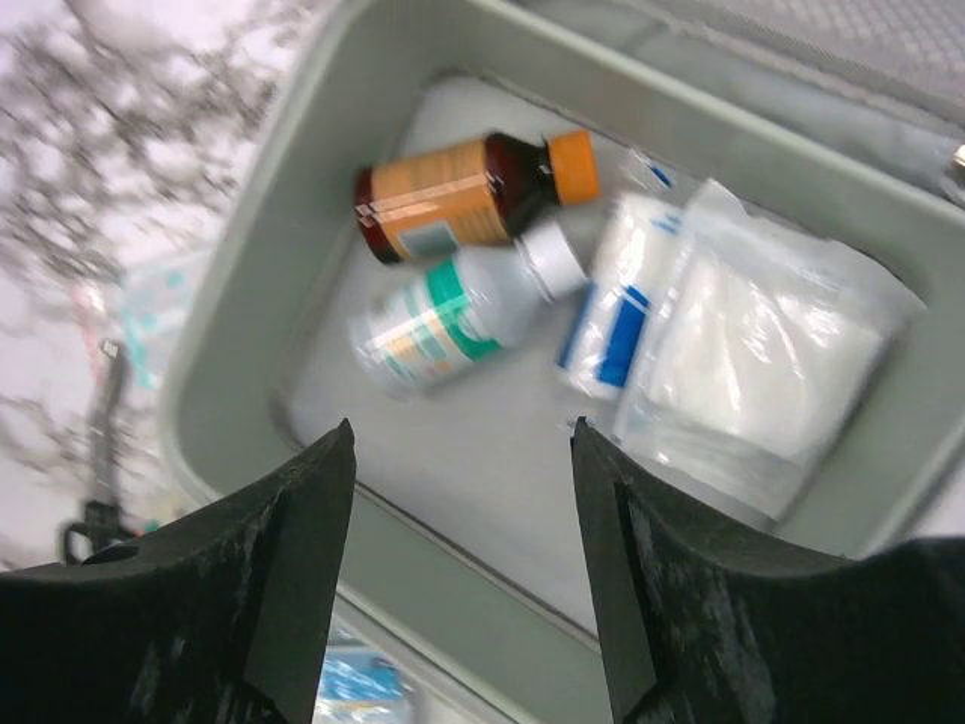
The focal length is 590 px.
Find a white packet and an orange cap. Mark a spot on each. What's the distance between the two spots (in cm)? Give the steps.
White packet: pixel (769, 335), depth ~ 22.9 cm
Orange cap: pixel (570, 150), depth ~ 23.1 cm
Offset in the image plane ~ 10.6 cm
Depth offset = 23.1 - 22.9 = 0.2 cm
Total distance = sqrt(offset in the image plane**2 + depth offset**2) = sqrt(10.6**2 + 0.2**2) = 10.6 cm
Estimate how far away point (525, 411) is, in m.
0.277
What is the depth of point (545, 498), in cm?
28.0
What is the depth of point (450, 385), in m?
0.287
